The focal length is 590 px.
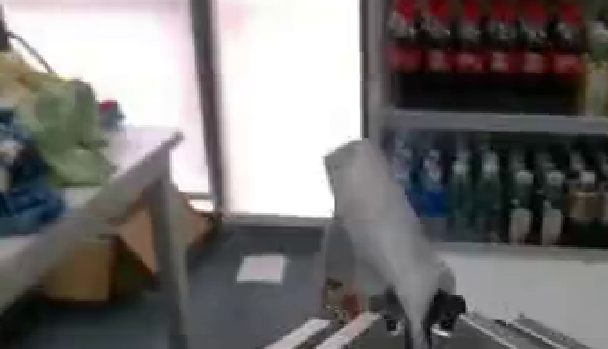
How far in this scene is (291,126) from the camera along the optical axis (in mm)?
2128

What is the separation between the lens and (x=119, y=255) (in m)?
1.921

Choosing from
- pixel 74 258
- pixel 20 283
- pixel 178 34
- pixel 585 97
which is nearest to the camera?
pixel 20 283

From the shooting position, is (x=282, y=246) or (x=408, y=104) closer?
(x=408, y=104)

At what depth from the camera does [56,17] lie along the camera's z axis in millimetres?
2198

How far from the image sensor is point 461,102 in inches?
52.85

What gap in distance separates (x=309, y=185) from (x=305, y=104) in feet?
1.004

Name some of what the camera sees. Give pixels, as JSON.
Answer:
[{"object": "grey cloth", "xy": [381, 226]}]

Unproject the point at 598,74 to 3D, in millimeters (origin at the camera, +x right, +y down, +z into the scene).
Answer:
(656, -224, 1243)

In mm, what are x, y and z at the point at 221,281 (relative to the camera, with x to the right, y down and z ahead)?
(-264, 354, 2013)

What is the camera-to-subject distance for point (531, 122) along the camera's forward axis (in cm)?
129.2

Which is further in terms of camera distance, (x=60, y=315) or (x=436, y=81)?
(x=60, y=315)

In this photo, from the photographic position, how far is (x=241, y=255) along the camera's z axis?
216.2 cm

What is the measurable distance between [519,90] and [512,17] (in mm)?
168

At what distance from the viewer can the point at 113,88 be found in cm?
225.3

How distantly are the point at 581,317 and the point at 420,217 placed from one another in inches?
35.70

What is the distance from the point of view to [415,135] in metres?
1.617

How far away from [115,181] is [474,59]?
2.637 ft
